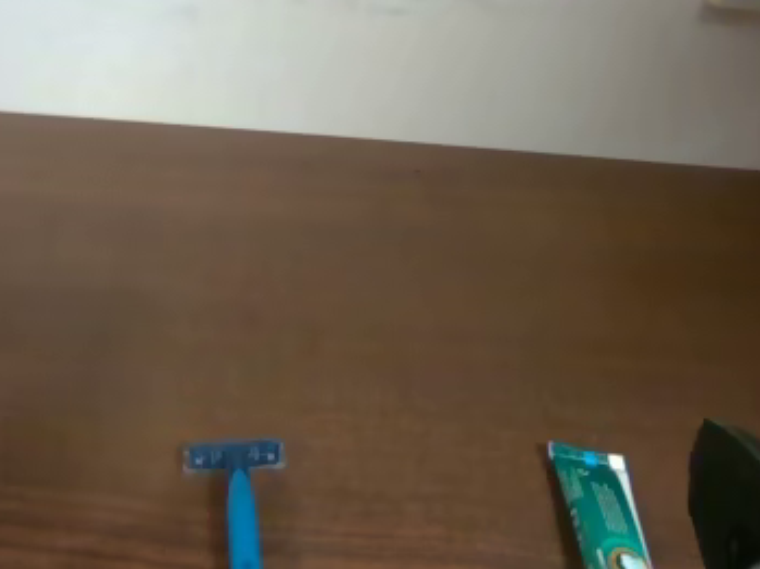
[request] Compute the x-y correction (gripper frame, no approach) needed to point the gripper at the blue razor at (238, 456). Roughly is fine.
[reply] left by 1 inch, then down by 6 inches
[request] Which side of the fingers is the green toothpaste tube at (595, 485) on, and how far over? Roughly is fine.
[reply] right by 5 inches
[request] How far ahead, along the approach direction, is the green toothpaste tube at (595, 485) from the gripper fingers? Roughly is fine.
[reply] 6 inches
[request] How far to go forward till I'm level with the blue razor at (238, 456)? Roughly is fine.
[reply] 6 inches
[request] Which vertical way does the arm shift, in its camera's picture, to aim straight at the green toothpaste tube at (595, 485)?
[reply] down
